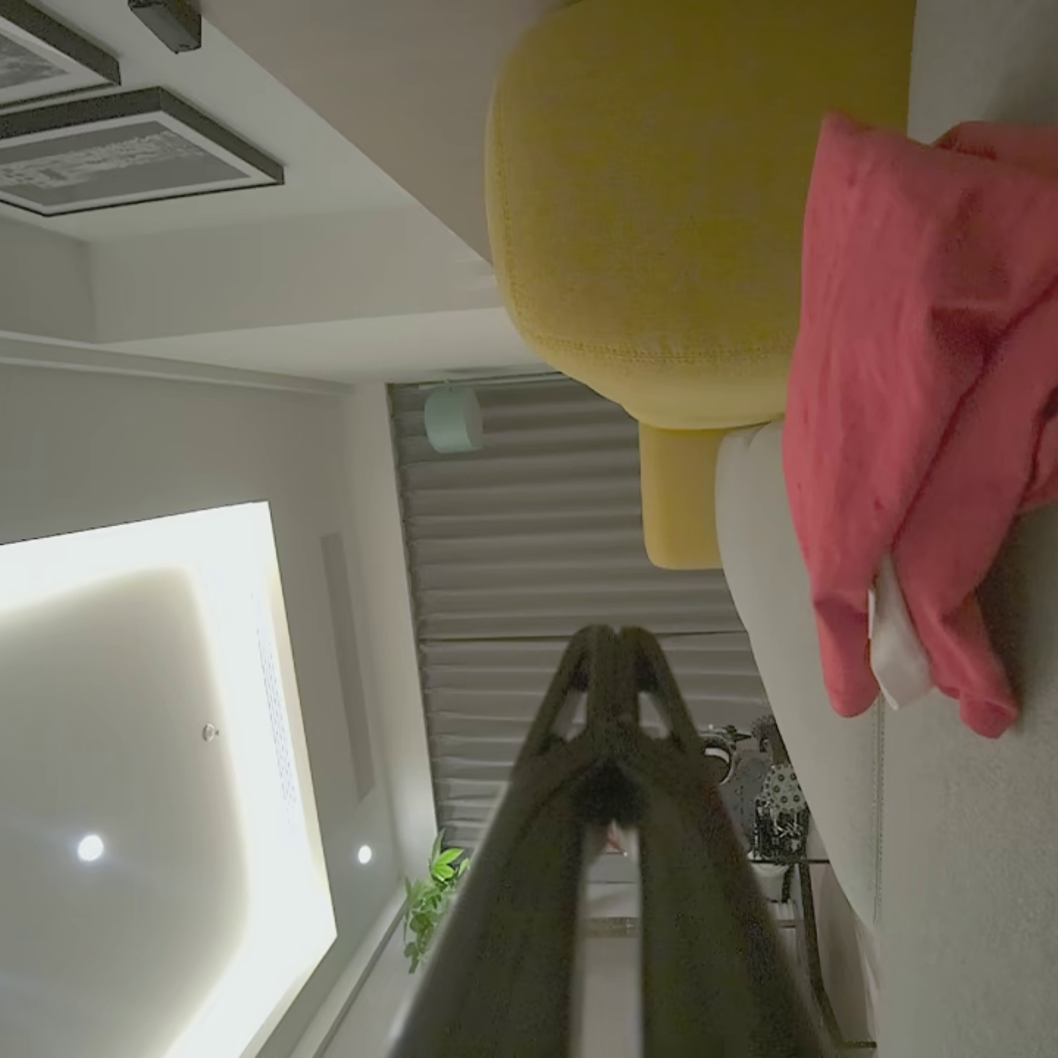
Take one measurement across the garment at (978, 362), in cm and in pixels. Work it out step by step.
Real size ~ 18.8 cm
Endpoints: (933, 681), (1013, 127)
Size in the image = sqrt((1013 - 933)**2 + (681 - 127)**2) = 560 px
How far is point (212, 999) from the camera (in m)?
2.685
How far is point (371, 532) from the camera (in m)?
3.982
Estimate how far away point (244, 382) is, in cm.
300.1
